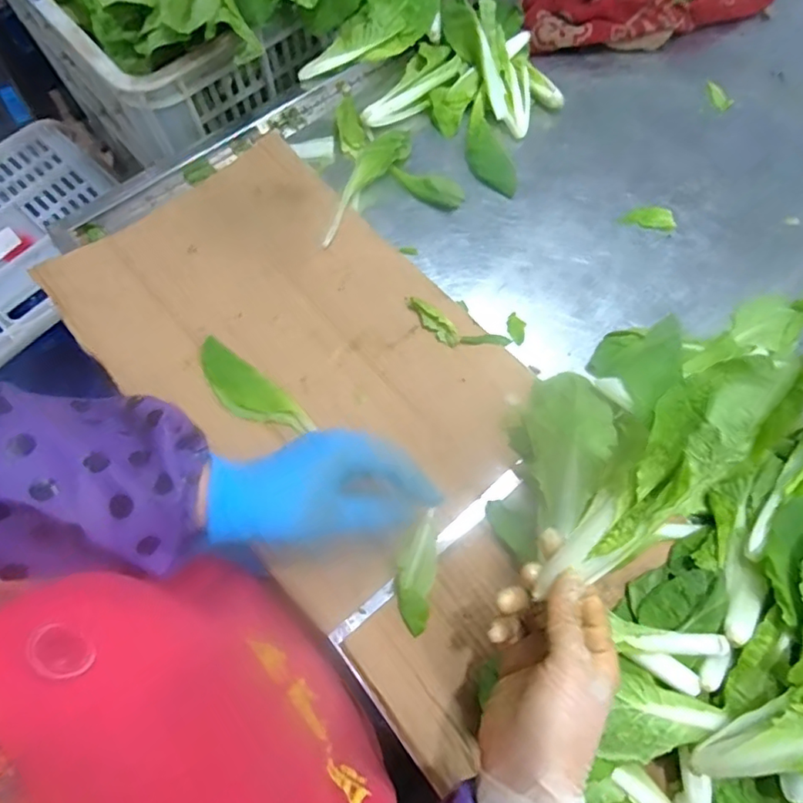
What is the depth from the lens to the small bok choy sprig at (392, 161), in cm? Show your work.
Edges: (343, 97), (459, 205)
True size across the line of sight ≈ 16.3 cm
Apparent size = √((459 - 343)² + (205 - 97)²) = 158 px
Focal length ≈ 560 px
Depth = focal length × true size / apparent size = 560 × 16.3 / 158 = 57.8 cm
